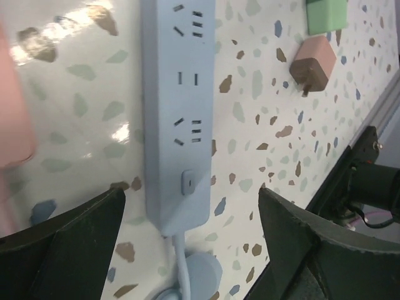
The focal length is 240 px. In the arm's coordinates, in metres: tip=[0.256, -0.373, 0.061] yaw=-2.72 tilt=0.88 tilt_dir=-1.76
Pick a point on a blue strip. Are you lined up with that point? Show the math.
Blue strip: at (175, 125)
Spot straight below the gripper: (172, 183)
Offset right in the image ≈ 0.002 m
Offset up in the image ≈ 0.039 m
Image right, in the arm's axes = (cos(yaw), sin(yaw)) = (cos(-2.72), sin(-2.72)) = (-0.912, -0.409)
Image up, in the arm's axes = (-sin(yaw), cos(yaw)) = (0.409, -0.912)
Move = offset right × image right + offset up × image up = 0.002 × (-0.912, -0.409) + 0.039 × (0.409, -0.912) = (0.014, -0.036) m
Target = tip + move = (0.256, -0.373) + (0.014, -0.036) = (0.270, -0.409) m
Length of the move = √(0.014² + (-0.036)²) = 0.039 m
Lined up (within 0.02 m)? 0.039 ≥ 0.02, so no
